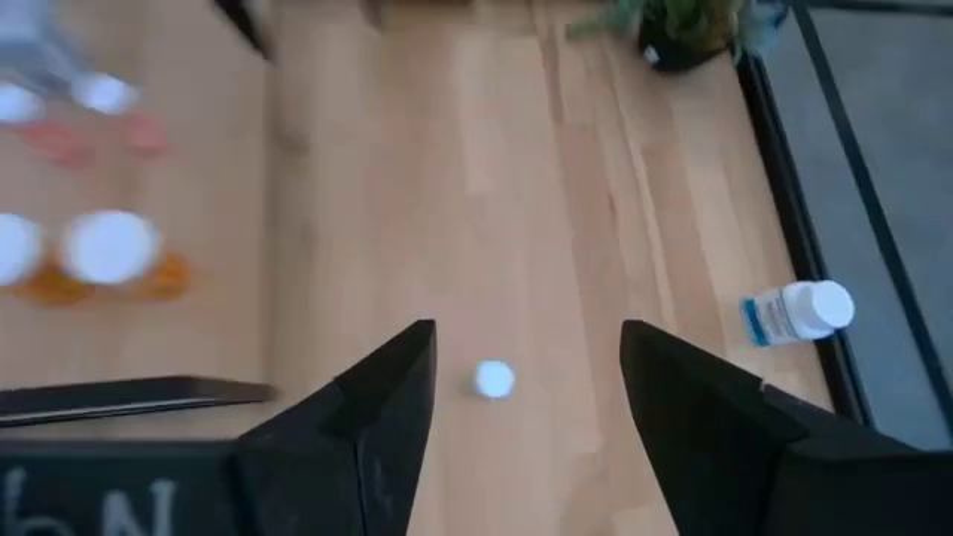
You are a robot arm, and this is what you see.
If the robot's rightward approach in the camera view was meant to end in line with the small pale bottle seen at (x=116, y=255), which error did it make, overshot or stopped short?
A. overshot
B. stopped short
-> A
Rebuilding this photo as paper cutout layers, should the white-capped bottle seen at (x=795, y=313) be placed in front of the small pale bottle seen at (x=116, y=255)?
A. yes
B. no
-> B
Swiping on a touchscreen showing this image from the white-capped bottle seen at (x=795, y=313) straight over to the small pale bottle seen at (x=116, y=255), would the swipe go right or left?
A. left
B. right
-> A
